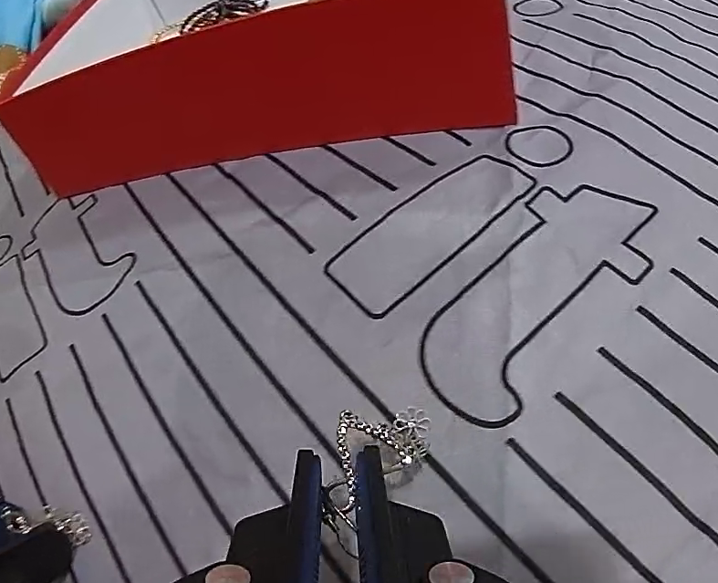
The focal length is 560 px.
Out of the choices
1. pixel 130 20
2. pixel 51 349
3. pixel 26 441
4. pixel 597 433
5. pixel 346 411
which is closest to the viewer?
pixel 597 433

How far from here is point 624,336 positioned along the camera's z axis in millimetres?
148

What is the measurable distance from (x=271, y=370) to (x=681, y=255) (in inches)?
5.27

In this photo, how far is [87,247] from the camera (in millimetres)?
231

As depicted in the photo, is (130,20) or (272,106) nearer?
(272,106)

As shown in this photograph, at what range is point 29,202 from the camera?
0.272 meters

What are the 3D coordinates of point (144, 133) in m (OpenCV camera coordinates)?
(-0.091, -0.069, 0.224)

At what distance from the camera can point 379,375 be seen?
0.531 feet

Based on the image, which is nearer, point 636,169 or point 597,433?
point 597,433

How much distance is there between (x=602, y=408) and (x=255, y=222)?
0.451ft

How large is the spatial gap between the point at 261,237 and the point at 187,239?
33mm

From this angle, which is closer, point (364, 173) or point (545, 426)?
point (545, 426)

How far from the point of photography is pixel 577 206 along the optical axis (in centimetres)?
17.8

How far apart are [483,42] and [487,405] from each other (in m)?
0.122

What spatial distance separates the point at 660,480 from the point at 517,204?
0.328ft

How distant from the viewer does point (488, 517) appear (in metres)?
0.131

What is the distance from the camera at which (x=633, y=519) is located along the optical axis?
0.393 feet

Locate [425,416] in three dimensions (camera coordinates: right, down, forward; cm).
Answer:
(1.8, 3.4, 15.1)

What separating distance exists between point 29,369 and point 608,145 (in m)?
0.240

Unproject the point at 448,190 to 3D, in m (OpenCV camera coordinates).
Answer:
(0.031, -0.036, 0.195)

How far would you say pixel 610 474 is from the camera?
0.128 meters

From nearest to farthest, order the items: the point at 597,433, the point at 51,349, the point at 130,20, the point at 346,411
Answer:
1. the point at 597,433
2. the point at 346,411
3. the point at 51,349
4. the point at 130,20

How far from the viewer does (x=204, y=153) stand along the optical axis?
0.234 meters
